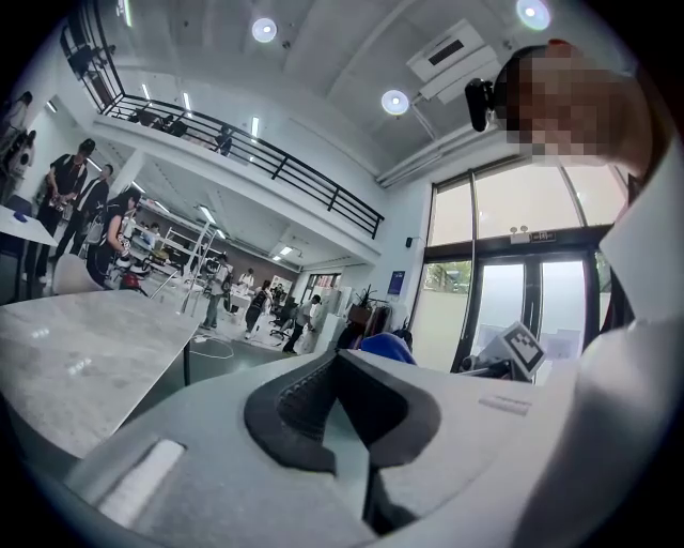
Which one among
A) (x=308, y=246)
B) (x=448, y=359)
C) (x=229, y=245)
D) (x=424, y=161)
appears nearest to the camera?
(x=448, y=359)

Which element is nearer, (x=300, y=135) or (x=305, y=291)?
(x=300, y=135)

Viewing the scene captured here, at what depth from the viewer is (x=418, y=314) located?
2714mm

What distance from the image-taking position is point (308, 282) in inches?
241.05

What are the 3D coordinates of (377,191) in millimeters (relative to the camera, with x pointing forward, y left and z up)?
(4292, -1055, 2351)

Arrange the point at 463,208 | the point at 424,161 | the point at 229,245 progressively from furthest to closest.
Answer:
the point at 229,245
the point at 424,161
the point at 463,208

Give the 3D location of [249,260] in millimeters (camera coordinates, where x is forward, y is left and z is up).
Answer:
(6051, 3722, 494)

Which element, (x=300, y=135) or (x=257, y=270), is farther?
(x=257, y=270)

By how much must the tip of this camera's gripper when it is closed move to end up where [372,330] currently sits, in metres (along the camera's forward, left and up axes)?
(2.410, -0.503, -0.884)

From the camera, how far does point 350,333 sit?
270.5 centimetres

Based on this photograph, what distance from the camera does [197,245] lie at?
2025mm

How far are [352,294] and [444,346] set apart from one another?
79.15 inches

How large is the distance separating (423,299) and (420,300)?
6.8cm

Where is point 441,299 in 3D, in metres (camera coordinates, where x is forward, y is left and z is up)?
(2.471, -1.716, -0.450)

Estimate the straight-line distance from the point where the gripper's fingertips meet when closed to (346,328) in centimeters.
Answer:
284.5

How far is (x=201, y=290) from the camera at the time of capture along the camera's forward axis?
309.4 cm

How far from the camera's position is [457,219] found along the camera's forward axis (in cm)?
269.9

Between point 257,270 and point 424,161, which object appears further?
point 257,270

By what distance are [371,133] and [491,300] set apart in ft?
14.97

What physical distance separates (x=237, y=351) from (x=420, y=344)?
117.62 inches

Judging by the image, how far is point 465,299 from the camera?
213.7 centimetres

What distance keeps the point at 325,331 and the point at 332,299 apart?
32.18 inches

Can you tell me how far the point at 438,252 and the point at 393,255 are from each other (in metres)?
0.93

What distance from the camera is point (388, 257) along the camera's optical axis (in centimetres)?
346.2

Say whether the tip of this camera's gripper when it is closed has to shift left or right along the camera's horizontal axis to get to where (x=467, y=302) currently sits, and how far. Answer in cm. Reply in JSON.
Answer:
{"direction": "right", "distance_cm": 183.7}

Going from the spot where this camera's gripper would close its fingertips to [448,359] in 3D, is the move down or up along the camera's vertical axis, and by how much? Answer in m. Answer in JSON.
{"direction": "down", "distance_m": 1.229}

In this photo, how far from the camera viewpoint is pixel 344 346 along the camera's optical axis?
106.62 inches
